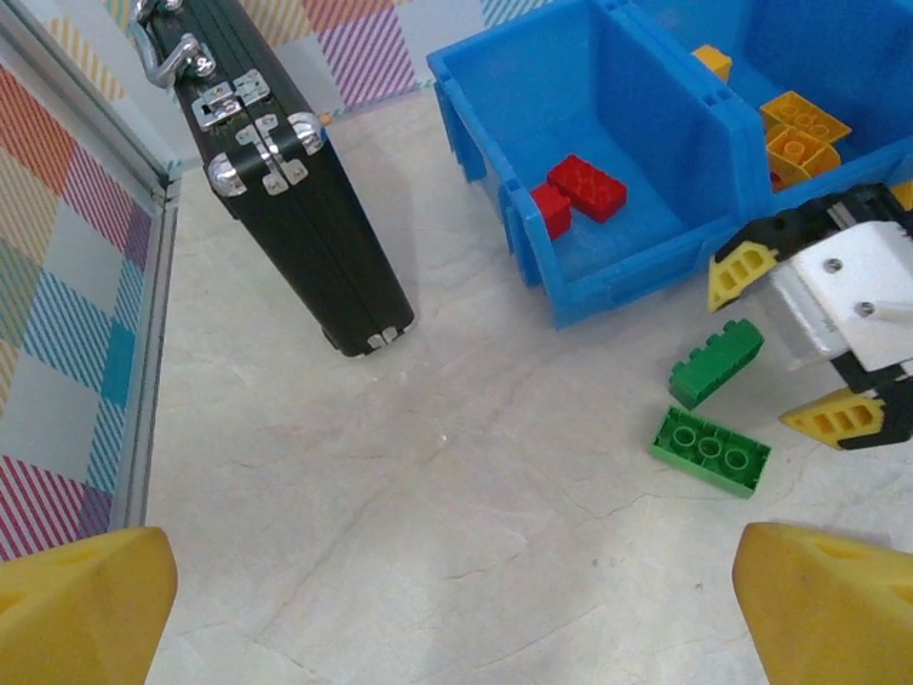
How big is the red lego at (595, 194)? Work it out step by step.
Real size ≈ 6.6 cm
Endpoints: (555, 168), (619, 209)
Apparent size = √((619 − 555)² + (209 − 168)²) = 76 px
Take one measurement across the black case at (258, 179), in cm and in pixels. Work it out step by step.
Real size ≈ 6.3 cm
Endpoints: (221, 199), (328, 143)
Apparent size = √((328 − 221)² + (199 − 143)²) = 121 px
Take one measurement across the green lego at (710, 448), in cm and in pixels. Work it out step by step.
Real size ≈ 3.5 cm
Endpoints: (699, 477), (720, 427)
Apparent size = √((720 − 699)² + (477 − 427)²) = 54 px
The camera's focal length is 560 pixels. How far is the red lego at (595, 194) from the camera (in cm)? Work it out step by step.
Depth = focal length × real size ÷ apparent size = 560 × 6.6 ÷ 76 = 48.6 cm
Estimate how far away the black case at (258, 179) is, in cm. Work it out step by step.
Depth = focal length × real size ÷ apparent size = 560 × 6.3 ÷ 121 = 29.2 cm
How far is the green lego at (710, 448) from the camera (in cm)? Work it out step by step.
Depth = focal length × real size ÷ apparent size = 560 × 3.5 ÷ 54 = 36.3 cm
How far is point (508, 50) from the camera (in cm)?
46.4
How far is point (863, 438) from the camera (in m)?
0.273
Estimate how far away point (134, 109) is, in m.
0.608
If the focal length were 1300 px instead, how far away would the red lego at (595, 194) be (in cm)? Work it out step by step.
Depth = focal length × real size ÷ apparent size = 1300 × 6.6 ÷ 76 = 112.9 cm
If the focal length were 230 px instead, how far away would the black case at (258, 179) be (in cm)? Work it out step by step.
Depth = focal length × real size ÷ apparent size = 230 × 6.3 ÷ 121 = 12.0 cm
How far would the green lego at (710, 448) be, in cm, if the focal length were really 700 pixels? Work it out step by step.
Depth = focal length × real size ÷ apparent size = 700 × 3.5 ÷ 54 = 45.4 cm
